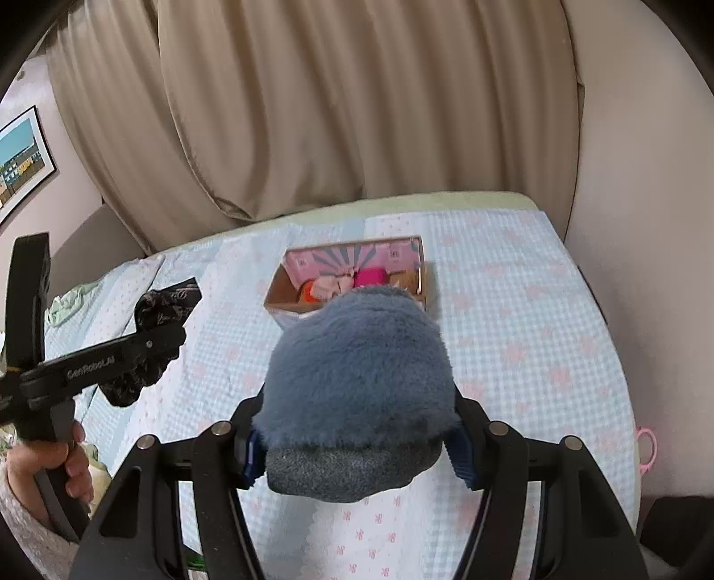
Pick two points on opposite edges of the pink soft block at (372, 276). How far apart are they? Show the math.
Real size ≈ 7.1 cm
Edges: (355, 278), (387, 275)
Size in the image = √((387 − 355)² + (278 − 275)²) = 32 px
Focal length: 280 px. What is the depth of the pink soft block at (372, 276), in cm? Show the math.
Distance from the camera = focal length × real size / size in the image = 280 × 7.1 / 32 = 62.1 cm
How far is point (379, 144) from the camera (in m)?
0.798
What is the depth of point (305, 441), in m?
0.070
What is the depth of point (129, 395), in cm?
15.3
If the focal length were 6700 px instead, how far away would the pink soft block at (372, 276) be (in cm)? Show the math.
Distance from the camera = focal length × real size / size in the image = 6700 × 7.1 / 32 = 1486.6 cm
